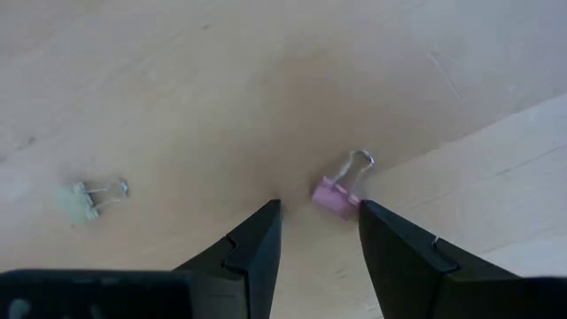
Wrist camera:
For someone facing the camera, would it be right to tell them the small pink binder clip near <337, 188> is on their left compared to the pale green clip near <88, 198>?

yes

After the wrist spins the camera 180 degrees about its viewing axis, where does the pale green clip near <88, 198> appear, left or right?

right

